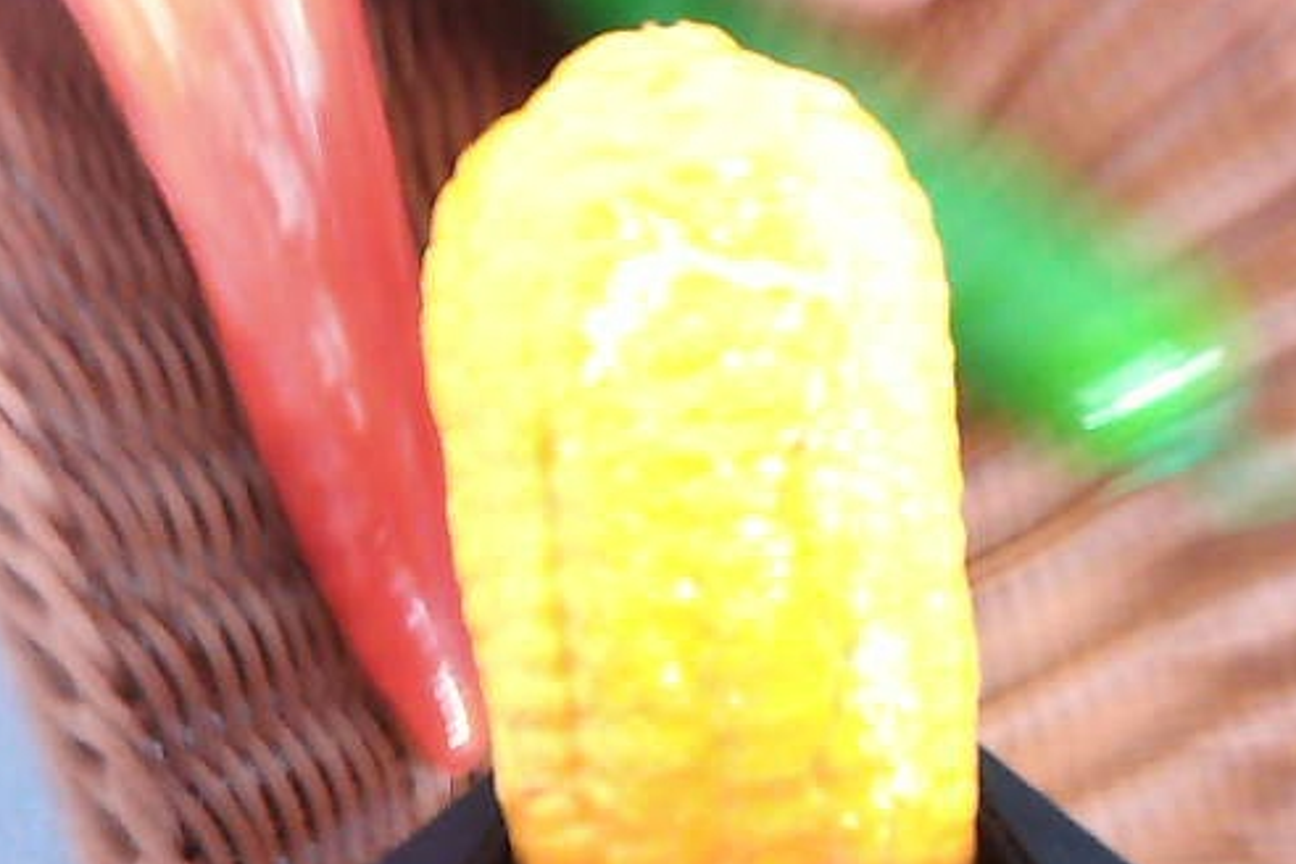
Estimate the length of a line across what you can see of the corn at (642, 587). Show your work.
Real size: about 4.1 cm
Edge pixels: (467, 601), (960, 562)
Size in the image = sqrt((960 - 467)^2 + (601 - 562)^2) = 495 px
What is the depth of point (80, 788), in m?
0.160
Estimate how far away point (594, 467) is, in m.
0.092
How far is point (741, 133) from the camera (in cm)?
9.3
